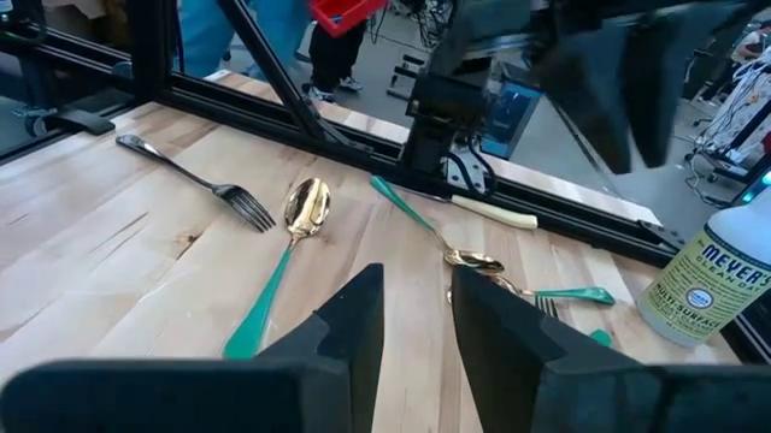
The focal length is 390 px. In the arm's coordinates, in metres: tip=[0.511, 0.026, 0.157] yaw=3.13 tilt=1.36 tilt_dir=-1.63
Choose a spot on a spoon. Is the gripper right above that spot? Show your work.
Spoon: at (283, 260)
Where the gripper would land: below the image
Error right in the image ≈ -0.061 m
Error up in the image ≈ 0.178 m
Image right, in the arm's axes = (cos(yaw), sin(yaw)) = (cos(3.13), sin(3.13)) = (-1.000, 0.012)
Image up, in the arm's axes = (-sin(yaw), cos(yaw)) = (-0.012, -1.000)
Move = error right · image right + error up · image up = -0.061 · (-1.000, 0.012) + 0.178 · (-0.012, -1.000) = (0.059, -0.179) m
Goal = tip + move = (0.511, 0.026) + (0.059, -0.179) = (0.570, -0.153) m
Distance to move = √(0.059² + (-0.179)²) = 0.188 m
Lined up (within 0.02 m)? 0.188 ≥ 0.02, so no
